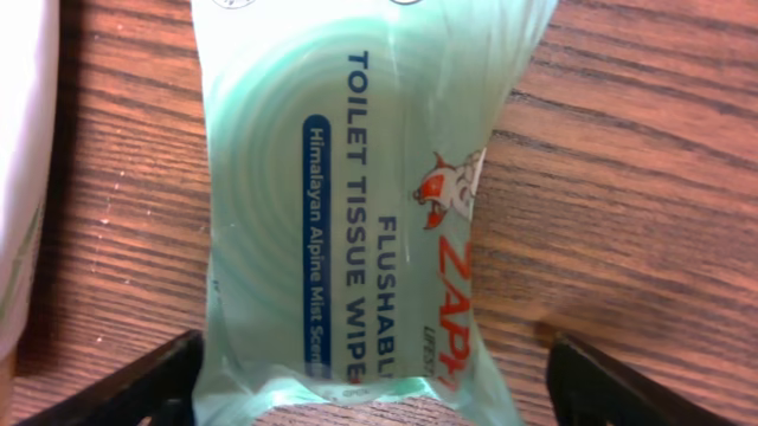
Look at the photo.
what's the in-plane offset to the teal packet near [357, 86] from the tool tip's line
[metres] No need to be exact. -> 0.00 to the left; 0.06 up
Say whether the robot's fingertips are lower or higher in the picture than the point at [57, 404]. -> higher
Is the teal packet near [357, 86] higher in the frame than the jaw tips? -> yes
